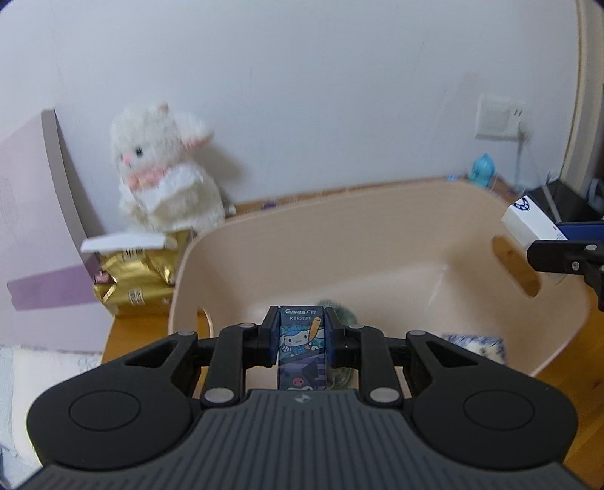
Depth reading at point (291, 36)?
33.8 centimeters
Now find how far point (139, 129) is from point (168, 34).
16.8 centimeters
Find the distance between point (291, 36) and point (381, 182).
31.3 centimeters
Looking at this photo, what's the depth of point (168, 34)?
30.1 centimeters
